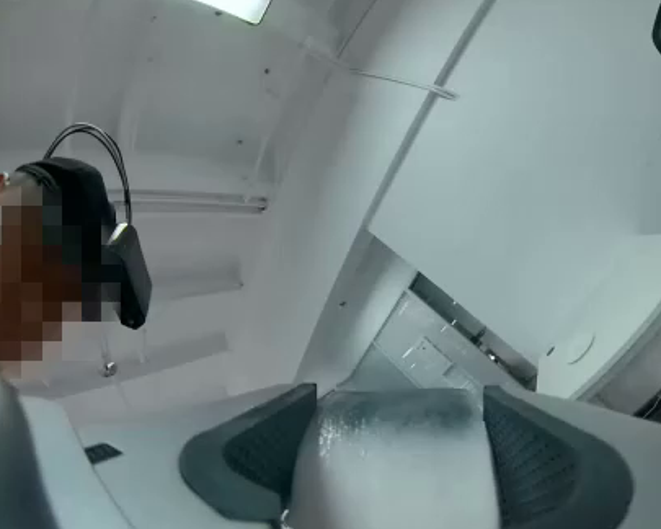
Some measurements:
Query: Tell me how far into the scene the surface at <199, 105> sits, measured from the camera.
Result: 196.6cm
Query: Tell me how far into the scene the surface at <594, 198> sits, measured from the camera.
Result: 75.0cm
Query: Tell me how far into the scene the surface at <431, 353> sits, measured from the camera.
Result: 436.7cm
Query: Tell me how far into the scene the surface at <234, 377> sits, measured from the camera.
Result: 525.0cm
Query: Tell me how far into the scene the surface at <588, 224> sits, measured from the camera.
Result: 79.1cm
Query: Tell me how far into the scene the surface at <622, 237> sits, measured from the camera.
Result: 65.9cm
